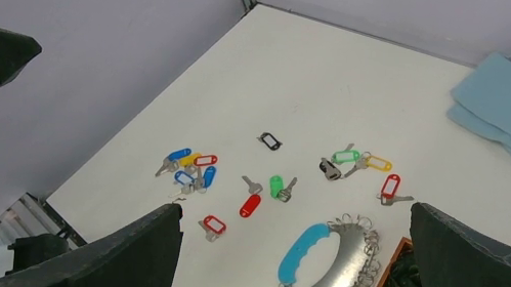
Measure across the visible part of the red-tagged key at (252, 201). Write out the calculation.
Physical size ≈ 4.9 cm
Endpoints: (241, 216), (259, 194)
Size in the image = sqrt((259 - 241)^2 + (216 - 194)^2) = 28 px
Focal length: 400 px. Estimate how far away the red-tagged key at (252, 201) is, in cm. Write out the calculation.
Depth = focal length * physical size / size in the image = 400 * 4.9 / 28 = 70.0 cm
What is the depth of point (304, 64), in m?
0.888
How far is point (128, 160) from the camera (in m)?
0.840
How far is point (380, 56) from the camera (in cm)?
84.9
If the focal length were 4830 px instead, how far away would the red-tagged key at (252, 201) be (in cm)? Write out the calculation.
Depth = focal length * physical size / size in the image = 4830 * 4.9 / 28 = 845.2 cm
